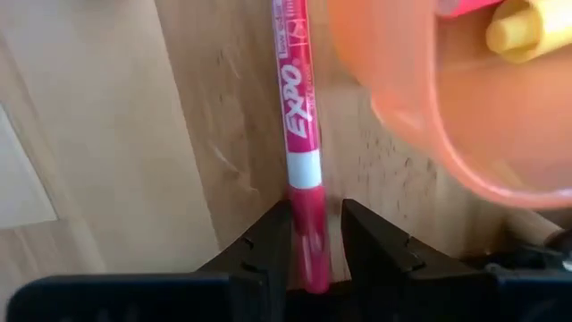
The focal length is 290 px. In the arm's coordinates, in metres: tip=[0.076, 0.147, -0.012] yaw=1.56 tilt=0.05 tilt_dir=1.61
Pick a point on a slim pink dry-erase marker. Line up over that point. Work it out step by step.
Slim pink dry-erase marker: at (316, 281)
Going straight down, the gripper lands at: (320, 209)
Error right in the picture ≈ -0.002 m
Error up in the picture ≈ -0.022 m
Picture right, in the arm's axes = (cos(yaw), sin(yaw)) = (cos(1.56), sin(1.56)) = (0.011, 1.000)
Picture up, in the arm's axes = (-sin(yaw), cos(yaw)) = (-1.000, 0.011)
Move = error right × picture right + error up × picture up = -0.002 × (0.011, 1.000) + (-0.022) × (-1.000, 0.011) = (0.022, -0.002) m
Target = tip + move = (0.076, 0.147) + (0.022, -0.002) = (0.098, 0.145) m
Distance to move = √(0.022² + (-0.002)²) = 0.022 m
Lined up to begin with (within 0.02 m)? 0.022 ≥ 0.02, so no
